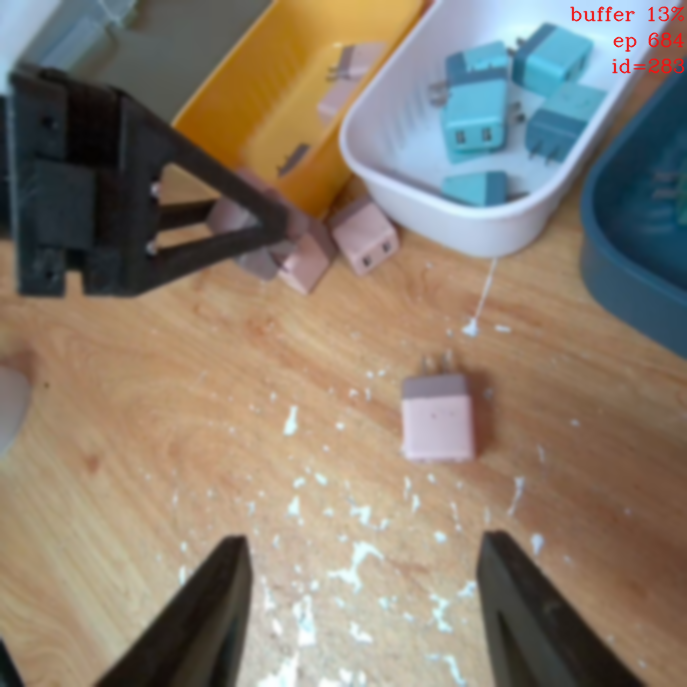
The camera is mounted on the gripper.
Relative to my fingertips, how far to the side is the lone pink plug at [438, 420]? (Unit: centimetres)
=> 4.2 centimetres to the right
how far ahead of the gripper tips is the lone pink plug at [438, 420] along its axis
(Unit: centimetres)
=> approx. 11.7 centimetres
